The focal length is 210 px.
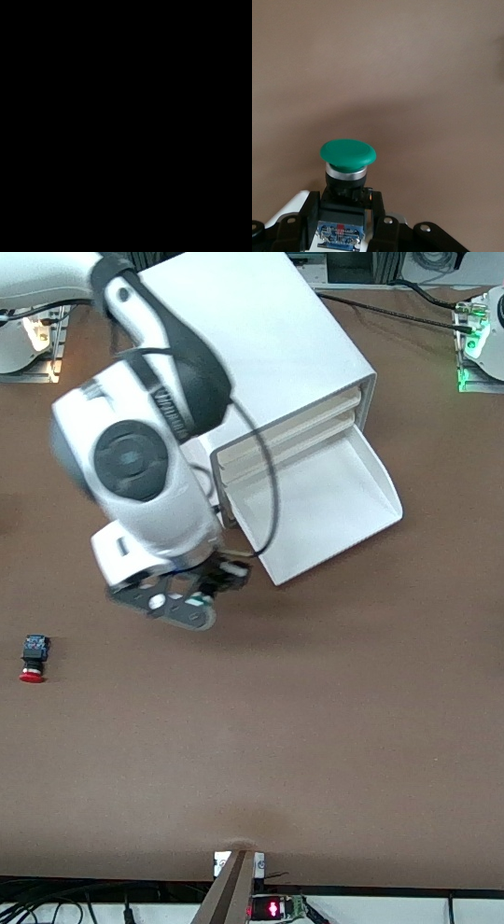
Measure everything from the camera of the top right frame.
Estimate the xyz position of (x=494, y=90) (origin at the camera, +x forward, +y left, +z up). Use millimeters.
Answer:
(387, -204, 62)

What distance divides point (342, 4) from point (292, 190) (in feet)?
1.210

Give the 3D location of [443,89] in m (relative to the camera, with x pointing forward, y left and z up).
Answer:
(0.386, -0.115, 0.065)

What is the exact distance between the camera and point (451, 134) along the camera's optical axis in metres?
0.404

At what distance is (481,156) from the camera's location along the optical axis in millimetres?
414

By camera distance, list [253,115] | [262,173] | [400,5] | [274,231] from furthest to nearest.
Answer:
[262,173] > [253,115] > [400,5] > [274,231]

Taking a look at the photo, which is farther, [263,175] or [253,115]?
[263,175]

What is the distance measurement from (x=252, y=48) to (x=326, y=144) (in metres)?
0.325

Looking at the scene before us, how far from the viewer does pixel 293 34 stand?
362 mm

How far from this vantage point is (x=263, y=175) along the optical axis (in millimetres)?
419

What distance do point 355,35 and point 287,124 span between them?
20.6 cm

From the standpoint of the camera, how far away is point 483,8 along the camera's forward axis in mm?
358

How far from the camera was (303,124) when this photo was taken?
397 millimetres

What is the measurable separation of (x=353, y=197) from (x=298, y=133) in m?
0.291

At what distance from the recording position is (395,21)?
361mm

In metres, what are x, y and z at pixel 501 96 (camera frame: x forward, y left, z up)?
(0.389, -0.216, 0.052)

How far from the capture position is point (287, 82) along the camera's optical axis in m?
0.380

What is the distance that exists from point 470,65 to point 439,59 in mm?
54

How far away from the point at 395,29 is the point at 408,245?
1.120 ft

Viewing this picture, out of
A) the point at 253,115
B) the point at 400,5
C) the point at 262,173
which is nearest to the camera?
the point at 400,5

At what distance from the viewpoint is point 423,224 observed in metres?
0.112

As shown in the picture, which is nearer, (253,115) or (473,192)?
(253,115)
